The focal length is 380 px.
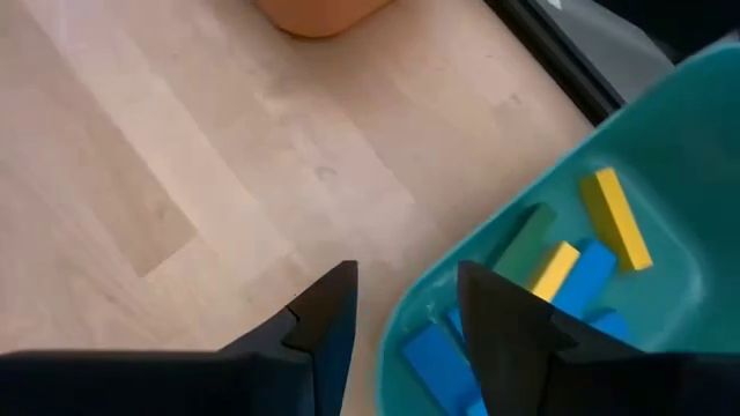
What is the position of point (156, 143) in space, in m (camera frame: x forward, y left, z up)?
(0.274, 0.159, 0.048)

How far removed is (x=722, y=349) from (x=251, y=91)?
381mm

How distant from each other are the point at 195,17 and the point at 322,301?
11.93 inches

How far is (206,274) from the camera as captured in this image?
0.262 meters

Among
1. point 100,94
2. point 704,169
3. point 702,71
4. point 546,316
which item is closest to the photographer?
point 546,316

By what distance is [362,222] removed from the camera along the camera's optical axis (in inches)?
10.94

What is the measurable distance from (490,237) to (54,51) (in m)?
0.355

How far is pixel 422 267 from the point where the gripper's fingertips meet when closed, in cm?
17.0

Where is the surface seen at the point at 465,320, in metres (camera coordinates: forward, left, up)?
(0.097, -0.024, -0.029)

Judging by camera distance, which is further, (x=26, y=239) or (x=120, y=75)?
(x=120, y=75)

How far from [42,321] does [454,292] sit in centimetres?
28.2

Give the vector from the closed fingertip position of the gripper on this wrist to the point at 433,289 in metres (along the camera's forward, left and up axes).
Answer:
(0.162, -0.033, -0.039)

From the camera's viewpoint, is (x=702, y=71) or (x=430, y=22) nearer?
(x=702, y=71)

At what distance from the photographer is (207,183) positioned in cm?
27.2

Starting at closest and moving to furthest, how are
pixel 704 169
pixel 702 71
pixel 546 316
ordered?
pixel 546 316 → pixel 702 71 → pixel 704 169

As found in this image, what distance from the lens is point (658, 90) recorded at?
0.686 feet

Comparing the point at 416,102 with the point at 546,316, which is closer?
the point at 546,316

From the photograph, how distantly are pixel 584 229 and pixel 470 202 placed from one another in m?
0.092

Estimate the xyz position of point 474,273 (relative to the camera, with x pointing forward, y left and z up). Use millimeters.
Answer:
(94, -26, -16)

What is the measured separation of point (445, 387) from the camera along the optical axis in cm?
24.6

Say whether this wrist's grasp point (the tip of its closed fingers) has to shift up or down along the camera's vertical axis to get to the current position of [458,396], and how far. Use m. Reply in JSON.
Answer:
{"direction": "down", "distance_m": 0.105}

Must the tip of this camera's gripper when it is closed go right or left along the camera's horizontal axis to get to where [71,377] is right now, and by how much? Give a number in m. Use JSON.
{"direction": "left", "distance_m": 0.040}

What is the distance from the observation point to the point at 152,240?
262 mm

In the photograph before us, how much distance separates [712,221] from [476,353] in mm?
287

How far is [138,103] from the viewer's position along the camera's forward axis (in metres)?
0.278

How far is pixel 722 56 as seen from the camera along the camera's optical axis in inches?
7.47

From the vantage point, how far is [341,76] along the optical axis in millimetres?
295
